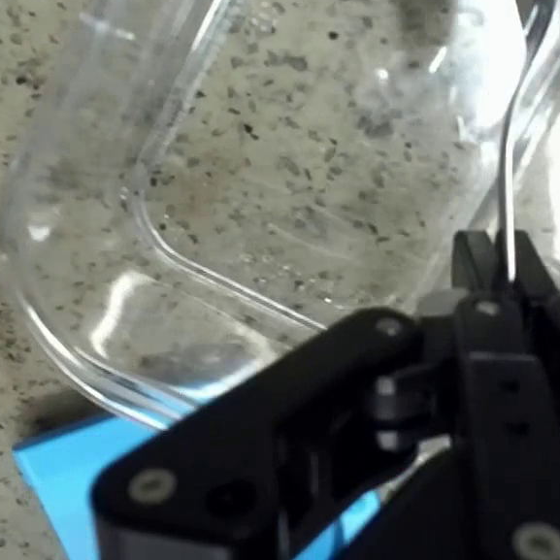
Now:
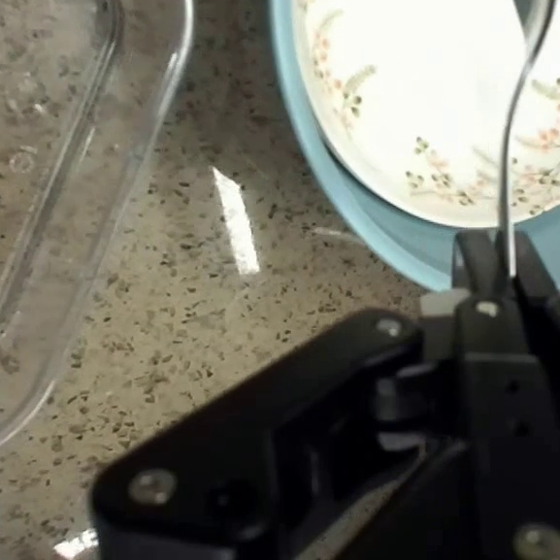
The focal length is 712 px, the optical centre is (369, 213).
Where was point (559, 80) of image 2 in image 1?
out of view
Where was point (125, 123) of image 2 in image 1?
out of view
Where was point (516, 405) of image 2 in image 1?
on the gripper
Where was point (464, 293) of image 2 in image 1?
on the gripper
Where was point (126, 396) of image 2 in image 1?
hidden
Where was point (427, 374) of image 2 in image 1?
on the gripper
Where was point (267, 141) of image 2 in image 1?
out of view
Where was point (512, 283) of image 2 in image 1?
on the gripper
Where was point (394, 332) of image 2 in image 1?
on the gripper
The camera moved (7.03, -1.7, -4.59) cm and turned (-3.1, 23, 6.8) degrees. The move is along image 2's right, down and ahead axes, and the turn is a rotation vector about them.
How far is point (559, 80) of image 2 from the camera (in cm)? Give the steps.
In image 1: out of view, so can't triangulate
Depth ~ 32.8 cm
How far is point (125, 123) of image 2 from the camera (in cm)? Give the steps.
In image 1: out of view, so can't triangulate
Depth ~ 27.5 cm
